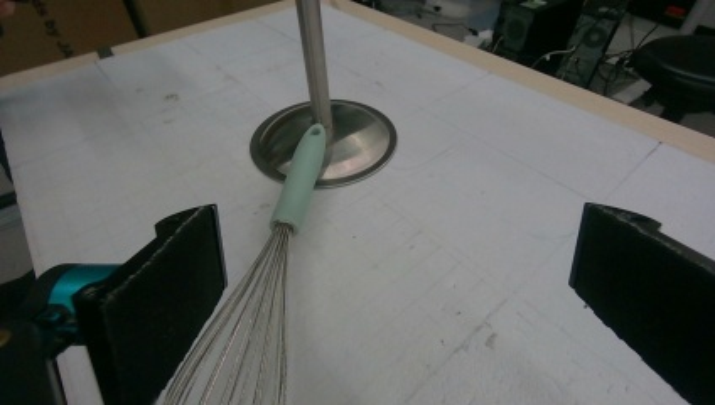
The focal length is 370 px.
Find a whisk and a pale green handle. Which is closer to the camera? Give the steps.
Whisk: pixel (240, 345), depth ≈ 22.1 cm
Pale green handle: pixel (306, 164), depth ≈ 29.1 cm
Comparison: 22.1 < 29.1
Answer: whisk
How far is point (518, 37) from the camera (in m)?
1.53
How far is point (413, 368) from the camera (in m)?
0.21
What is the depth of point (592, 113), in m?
0.39
